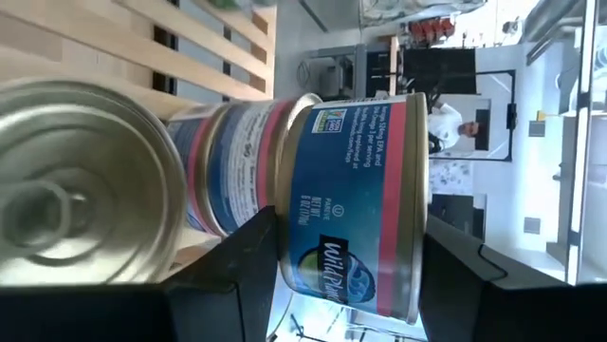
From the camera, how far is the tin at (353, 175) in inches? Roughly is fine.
4 inches.

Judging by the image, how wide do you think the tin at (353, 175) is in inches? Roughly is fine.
2 inches.

